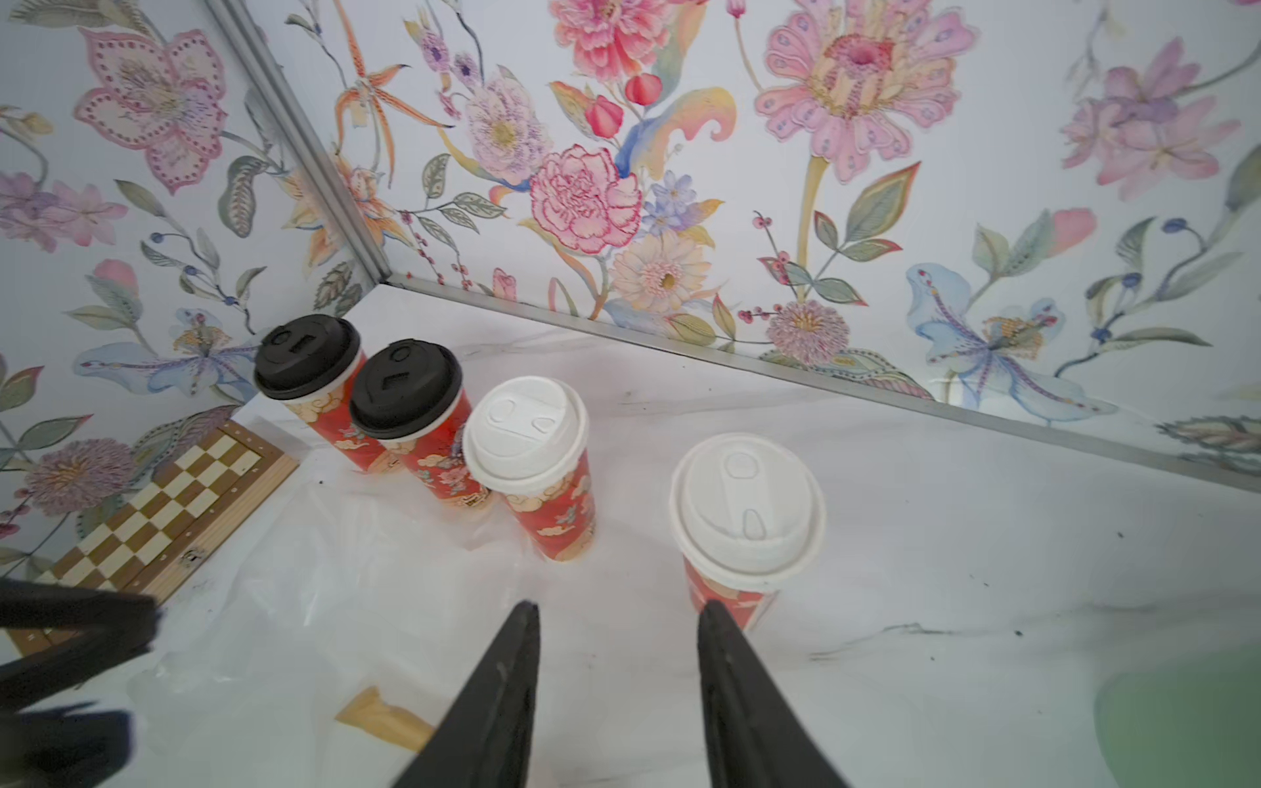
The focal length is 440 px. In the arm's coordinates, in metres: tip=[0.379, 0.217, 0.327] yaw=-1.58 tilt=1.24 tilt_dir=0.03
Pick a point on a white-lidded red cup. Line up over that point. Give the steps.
White-lidded red cup: pixel (747, 511)
Spot straight below the gripper: (666, 777)
Error right in the picture: about 0.057 m
Error up in the picture: about 0.092 m
Picture right, in the arm's axes = (cos(yaw), sin(yaw)) = (cos(-1.58), sin(-1.58)) = (-0.009, -1.000)
Picture up, in the arm's axes = (-sin(yaw), cos(yaw)) = (1.000, -0.009)
Move = error right * picture right + error up * picture up = 0.057 * (-0.009, -1.000) + 0.092 * (1.000, -0.009) = (0.091, -0.058) m
Goal = tip + move = (0.379, 0.217) + (0.091, -0.058) = (0.470, 0.159) m
Length of the move = sqrt(0.091^2 + (-0.058)^2) = 0.108 m
Lined up before the move (within 0.02 m)? 0.108 >= 0.02, so no
